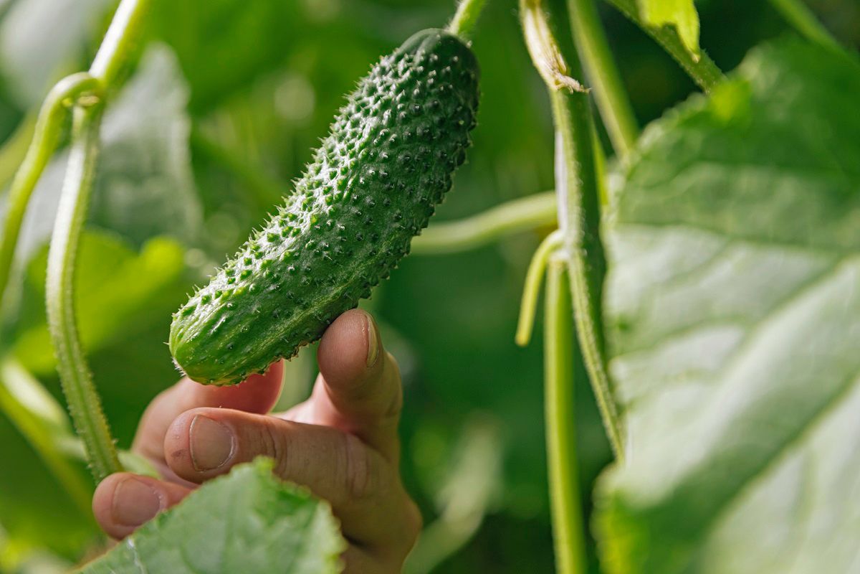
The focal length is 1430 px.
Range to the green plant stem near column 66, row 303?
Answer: roughly 34.9 centimeters
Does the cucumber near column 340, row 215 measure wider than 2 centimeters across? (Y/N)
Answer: Y
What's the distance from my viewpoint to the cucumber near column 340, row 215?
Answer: roughly 33.6 centimeters
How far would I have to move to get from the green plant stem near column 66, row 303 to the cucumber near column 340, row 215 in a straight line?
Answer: roughly 7.1 centimeters
